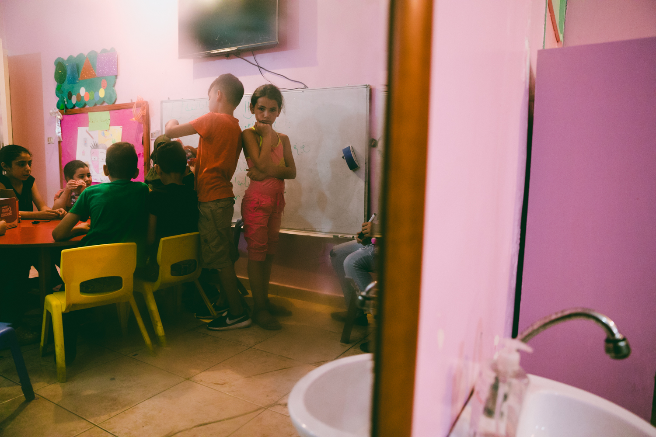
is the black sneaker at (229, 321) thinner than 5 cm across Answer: no
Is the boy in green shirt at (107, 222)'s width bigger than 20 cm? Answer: yes
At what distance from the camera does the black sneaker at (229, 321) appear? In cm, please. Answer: 227.5 cm
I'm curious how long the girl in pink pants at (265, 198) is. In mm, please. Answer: 1259 mm
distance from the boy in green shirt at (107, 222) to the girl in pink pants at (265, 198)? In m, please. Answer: 0.734 m
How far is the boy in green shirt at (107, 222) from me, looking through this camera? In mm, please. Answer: 1922 mm
